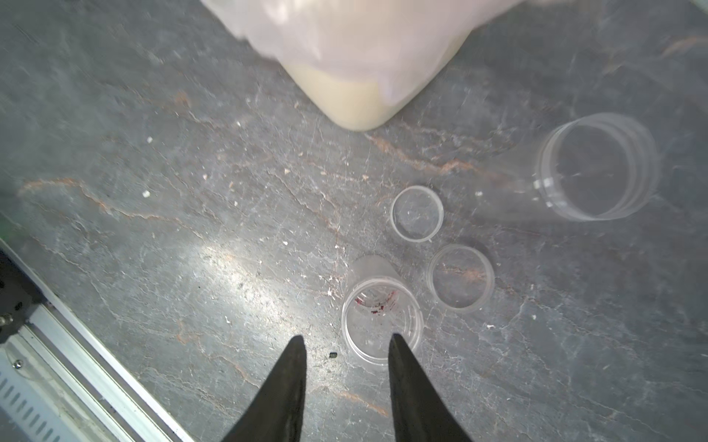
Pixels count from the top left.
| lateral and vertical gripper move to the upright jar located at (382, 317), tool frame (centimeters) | right: 4, then down: 13 |
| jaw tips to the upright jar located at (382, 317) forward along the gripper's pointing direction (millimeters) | 135 |
